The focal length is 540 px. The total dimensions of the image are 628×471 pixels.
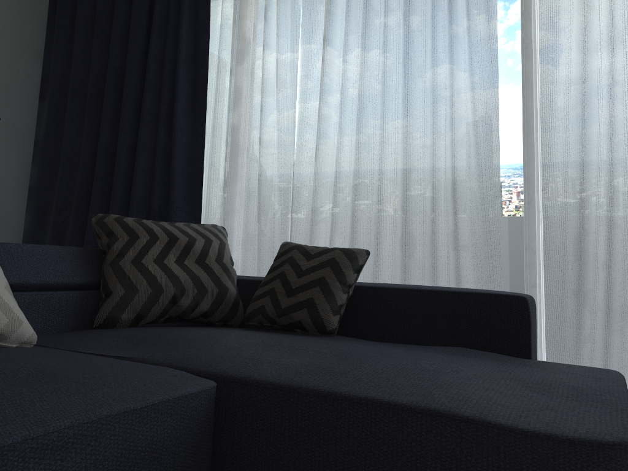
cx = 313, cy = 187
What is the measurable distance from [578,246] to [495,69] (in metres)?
0.91

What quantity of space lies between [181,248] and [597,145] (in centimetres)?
180

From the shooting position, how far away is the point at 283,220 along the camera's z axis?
3022mm

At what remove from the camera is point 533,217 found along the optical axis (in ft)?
8.17

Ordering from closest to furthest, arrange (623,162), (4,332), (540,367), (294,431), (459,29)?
(294,431) < (4,332) < (540,367) < (623,162) < (459,29)

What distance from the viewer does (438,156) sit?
2.67 meters

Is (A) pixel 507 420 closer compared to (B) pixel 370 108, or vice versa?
(A) pixel 507 420

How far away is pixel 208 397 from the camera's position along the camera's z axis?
4.00 ft

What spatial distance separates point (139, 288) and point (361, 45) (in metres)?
1.72

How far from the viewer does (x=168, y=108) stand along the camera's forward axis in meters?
3.48

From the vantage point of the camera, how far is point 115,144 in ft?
12.1

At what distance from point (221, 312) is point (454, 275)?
1.10 m

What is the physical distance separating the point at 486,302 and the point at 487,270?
67cm

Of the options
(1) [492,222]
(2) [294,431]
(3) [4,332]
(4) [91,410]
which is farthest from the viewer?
(1) [492,222]

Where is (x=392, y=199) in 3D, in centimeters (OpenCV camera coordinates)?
(40, 6, 278)

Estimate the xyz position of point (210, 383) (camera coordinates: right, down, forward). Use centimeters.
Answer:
(-24, 45, 124)

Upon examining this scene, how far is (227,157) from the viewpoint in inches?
127

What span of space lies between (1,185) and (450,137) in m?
3.10

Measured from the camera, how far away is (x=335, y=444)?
1141 millimetres

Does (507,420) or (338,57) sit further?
(338,57)

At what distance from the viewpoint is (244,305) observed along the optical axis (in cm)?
229

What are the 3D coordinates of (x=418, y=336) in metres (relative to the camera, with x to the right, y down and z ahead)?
(0.37, 0.53, 1.93)

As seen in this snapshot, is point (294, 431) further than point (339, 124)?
No
